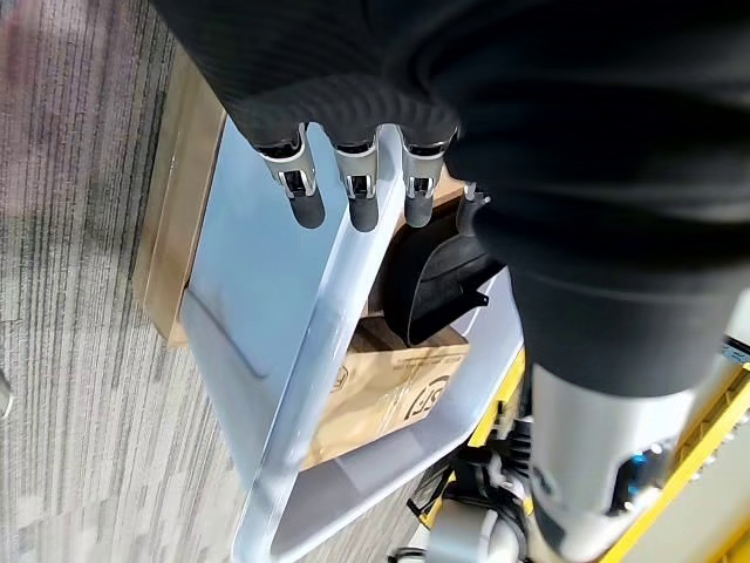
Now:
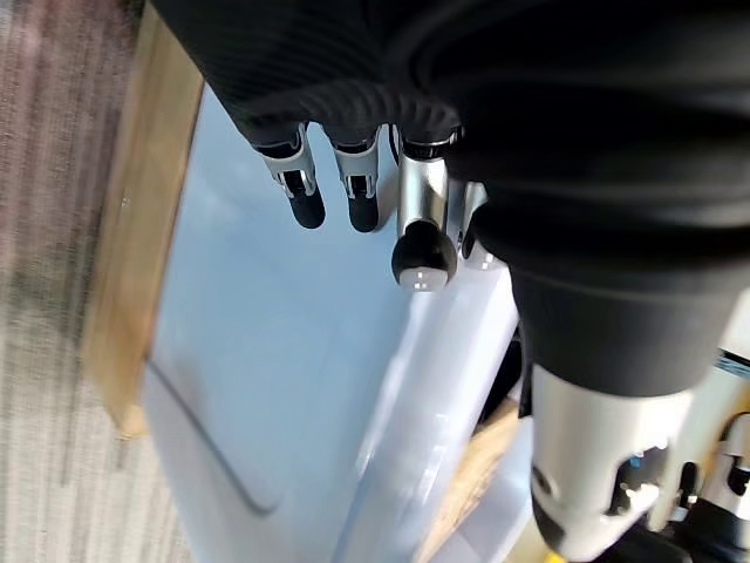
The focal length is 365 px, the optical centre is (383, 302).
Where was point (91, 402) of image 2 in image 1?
[139, 324]
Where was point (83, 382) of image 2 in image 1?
[133, 308]
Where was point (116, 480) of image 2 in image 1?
[154, 389]
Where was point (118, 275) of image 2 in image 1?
[166, 226]
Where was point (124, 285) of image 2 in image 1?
[170, 234]
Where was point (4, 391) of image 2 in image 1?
[74, 309]
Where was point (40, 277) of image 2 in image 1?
[103, 223]
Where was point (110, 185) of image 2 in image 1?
[158, 154]
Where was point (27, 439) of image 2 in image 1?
[89, 348]
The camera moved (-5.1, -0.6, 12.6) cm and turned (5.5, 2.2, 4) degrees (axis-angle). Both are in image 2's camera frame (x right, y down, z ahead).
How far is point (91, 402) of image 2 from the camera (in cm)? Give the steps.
Same point in image 1: (139, 324)
Lens distortion: small
Corrected for the turn = (139, 324) rotated by (-5.5, -2.2, -4) degrees = (118, 379)
Shift in x = 118 - 91 = 27 px
Pixels from centre = 118 - 383 = -265 px
Depth = (focal length × move right - pixels from centre × move ahead) / shift = (365 × (-5.1) - (-265) × 12.6) / 27 = (-1861.5 - (-3339)) / 27 = 1477.5 / 27 = 54.7 cm
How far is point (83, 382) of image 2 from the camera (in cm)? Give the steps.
Same point in image 1: (133, 308)
Lens distortion: small
Corrected for the turn = (133, 308) rotated by (-5.5, -2.2, -4) degrees = (112, 362)
Shift in x = 112 - 83 = 29 px
Pixels from centre = 112 - 383 = -271 px
Depth = (focal length × move right - pixels from centre × move ahead) / shift = (365 × (-5.1) - (-271) × 12.6) / 29 = (-1861.5 - (-3414.6)) / 29 = 1553.1 / 29 = 53.6 cm
